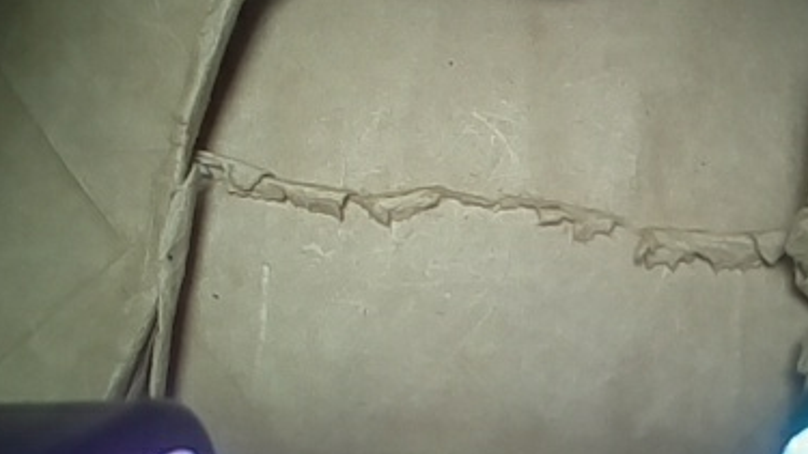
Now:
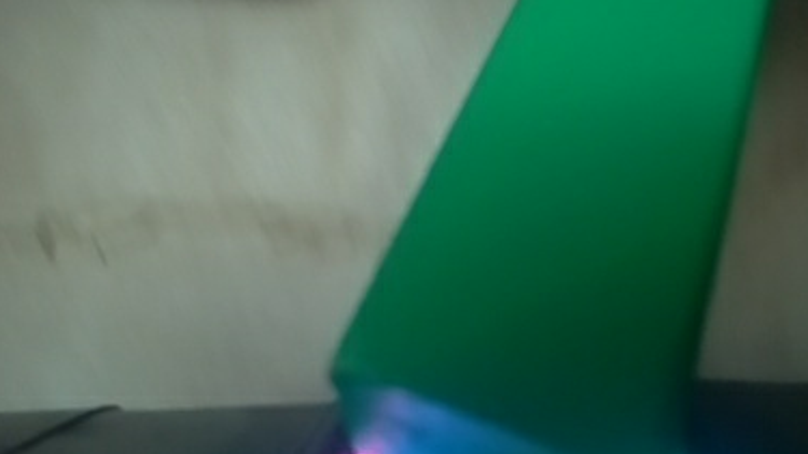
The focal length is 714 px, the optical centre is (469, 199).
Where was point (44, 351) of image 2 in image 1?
[341, 308]
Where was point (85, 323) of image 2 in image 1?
[382, 287]
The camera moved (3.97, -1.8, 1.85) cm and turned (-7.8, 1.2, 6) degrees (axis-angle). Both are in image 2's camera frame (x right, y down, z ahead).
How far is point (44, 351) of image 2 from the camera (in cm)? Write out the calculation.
Match in image 1: (341, 308)
Lens distortion: too large to triangulate
Depth ≈ 10.1 cm
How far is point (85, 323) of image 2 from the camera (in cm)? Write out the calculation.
Match in image 1: (382, 287)
Lens distortion: too large to triangulate
Depth ≈ 10.2 cm
